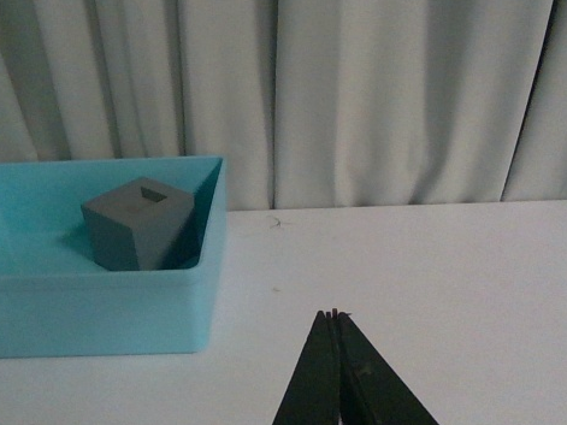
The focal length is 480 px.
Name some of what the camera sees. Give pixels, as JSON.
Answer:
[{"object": "box", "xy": [52, 305]}]

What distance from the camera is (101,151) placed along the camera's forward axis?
2.055 feet

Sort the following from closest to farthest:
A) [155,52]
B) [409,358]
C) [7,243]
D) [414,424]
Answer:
1. [414,424]
2. [409,358]
3. [155,52]
4. [7,243]

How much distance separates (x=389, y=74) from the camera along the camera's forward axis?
582 mm

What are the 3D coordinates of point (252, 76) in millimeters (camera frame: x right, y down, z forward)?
(-38, -165, 582)

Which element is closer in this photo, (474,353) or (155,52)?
(474,353)

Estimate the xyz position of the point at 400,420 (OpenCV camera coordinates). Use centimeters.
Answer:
(1.7, 3.0, 6.8)

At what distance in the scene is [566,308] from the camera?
497 mm

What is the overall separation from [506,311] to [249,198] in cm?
35.4

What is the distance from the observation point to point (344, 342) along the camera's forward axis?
3.41 inches

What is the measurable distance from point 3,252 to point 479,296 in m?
0.577

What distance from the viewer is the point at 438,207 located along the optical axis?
68.1cm

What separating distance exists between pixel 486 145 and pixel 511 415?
363 mm

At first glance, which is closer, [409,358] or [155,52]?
[409,358]

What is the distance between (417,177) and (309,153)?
0.527 feet

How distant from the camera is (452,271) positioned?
1.816ft

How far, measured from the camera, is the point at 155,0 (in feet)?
1.725

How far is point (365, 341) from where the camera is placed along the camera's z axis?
0.088 m
